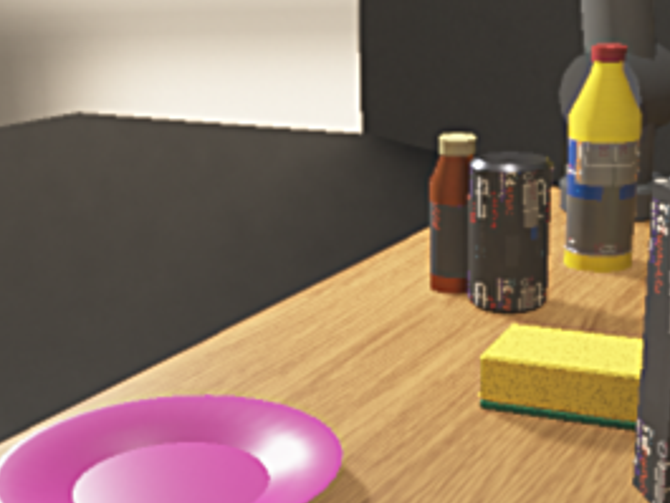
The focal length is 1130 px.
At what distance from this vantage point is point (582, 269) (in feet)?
3.392

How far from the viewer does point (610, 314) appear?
909mm

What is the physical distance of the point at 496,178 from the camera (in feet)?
2.916

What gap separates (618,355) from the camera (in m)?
0.711

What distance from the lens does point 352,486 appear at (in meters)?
0.627

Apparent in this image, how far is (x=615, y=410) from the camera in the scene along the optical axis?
0.687m

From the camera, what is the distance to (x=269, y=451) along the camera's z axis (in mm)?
660

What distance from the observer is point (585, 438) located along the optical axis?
0.678 meters
